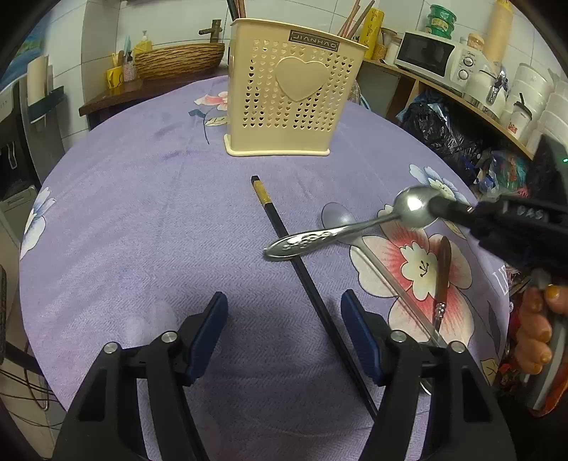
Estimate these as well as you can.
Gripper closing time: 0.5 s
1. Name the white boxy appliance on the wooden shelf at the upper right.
Microwave oven
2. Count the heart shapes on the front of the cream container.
One
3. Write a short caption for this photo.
Utensils on a floral purple tablecloth
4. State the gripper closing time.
0.5 s
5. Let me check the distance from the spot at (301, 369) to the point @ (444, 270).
161 millimeters
